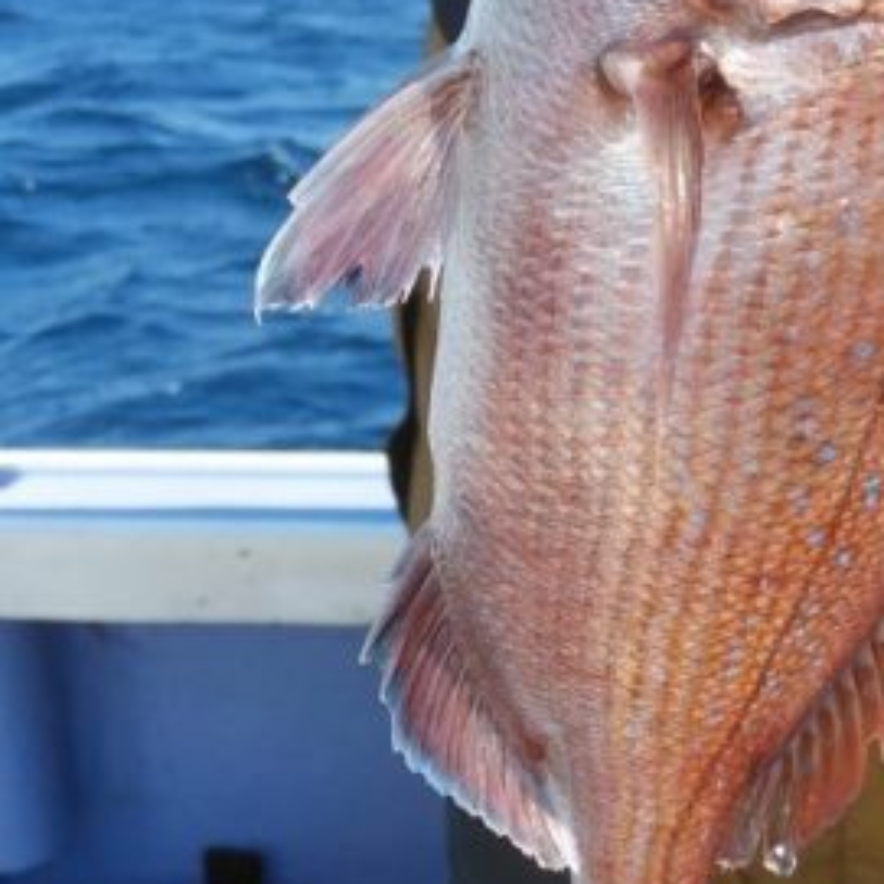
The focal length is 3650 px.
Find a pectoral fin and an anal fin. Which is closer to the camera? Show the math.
Pectoral fin: pixel (667, 154), depth ≈ 62.6 cm
Anal fin: pixel (455, 716), depth ≈ 69.0 cm
Compare the depths: 62.6 < 69.0
Answer: pectoral fin
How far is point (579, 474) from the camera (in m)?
0.65
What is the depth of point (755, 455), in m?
0.65
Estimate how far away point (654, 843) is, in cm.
69.7
